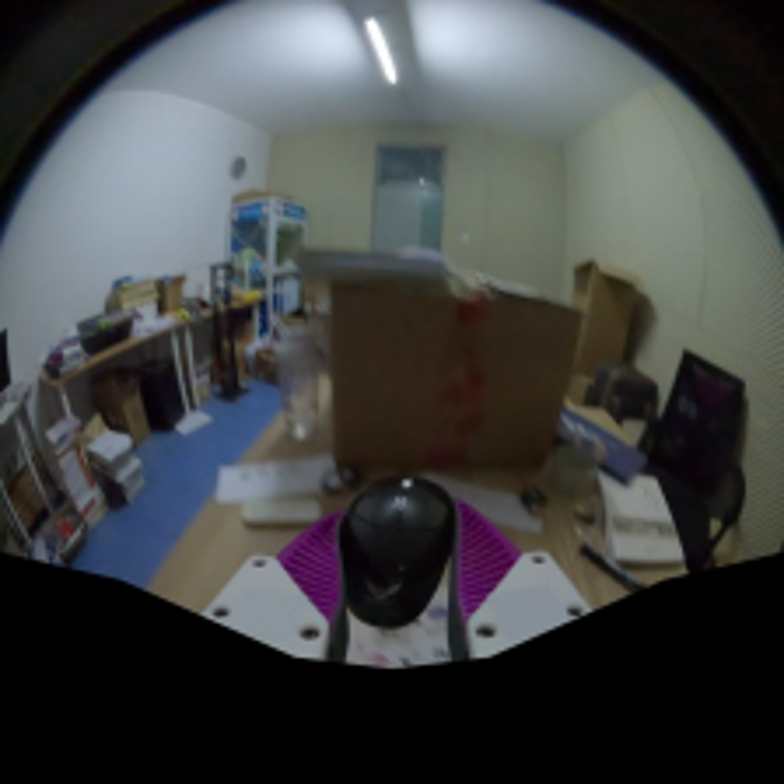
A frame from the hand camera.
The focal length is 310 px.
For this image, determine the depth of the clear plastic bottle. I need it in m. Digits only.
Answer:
0.552
